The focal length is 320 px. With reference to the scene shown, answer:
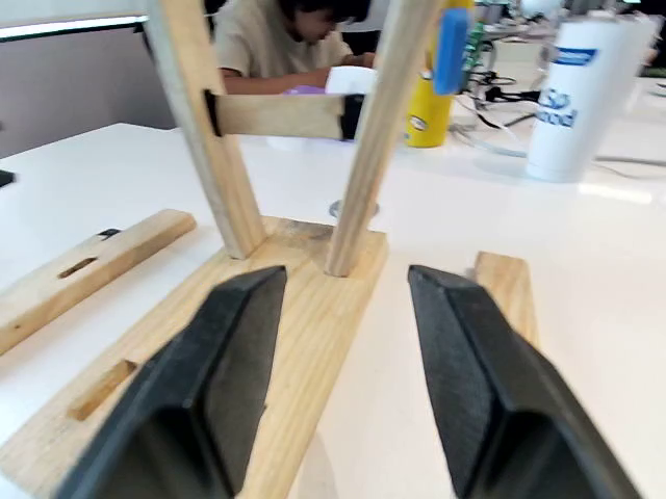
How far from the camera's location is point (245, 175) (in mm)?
247

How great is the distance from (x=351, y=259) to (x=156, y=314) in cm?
13.8

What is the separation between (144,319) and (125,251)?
0.11 metres

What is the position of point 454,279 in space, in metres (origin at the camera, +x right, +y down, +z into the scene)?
(0.030, 0.004, 0.081)

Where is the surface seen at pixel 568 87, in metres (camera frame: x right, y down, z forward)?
(0.241, -0.185, 0.327)

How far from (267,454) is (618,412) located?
7.12 inches

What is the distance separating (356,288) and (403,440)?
0.10 metres

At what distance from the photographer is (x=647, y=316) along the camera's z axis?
0.697ft

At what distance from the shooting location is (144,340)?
0.643 feet

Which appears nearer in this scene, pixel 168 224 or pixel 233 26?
pixel 168 224

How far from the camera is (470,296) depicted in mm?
71

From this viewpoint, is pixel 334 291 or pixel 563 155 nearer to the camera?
pixel 334 291

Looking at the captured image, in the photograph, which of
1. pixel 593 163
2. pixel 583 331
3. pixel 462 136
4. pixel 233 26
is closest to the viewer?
pixel 583 331

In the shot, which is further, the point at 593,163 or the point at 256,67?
the point at 256,67

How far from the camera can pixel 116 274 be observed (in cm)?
27.9

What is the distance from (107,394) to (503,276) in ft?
0.85

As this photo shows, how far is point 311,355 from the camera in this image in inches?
7.22

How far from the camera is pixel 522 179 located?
1.306 ft

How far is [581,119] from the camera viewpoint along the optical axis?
0.33m

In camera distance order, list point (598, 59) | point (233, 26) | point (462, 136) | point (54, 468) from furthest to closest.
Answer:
1. point (233, 26)
2. point (462, 136)
3. point (598, 59)
4. point (54, 468)

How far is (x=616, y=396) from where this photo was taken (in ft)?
0.56

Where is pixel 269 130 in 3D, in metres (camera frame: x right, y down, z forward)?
(-0.045, -0.089, 0.208)

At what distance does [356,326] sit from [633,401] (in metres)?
0.16
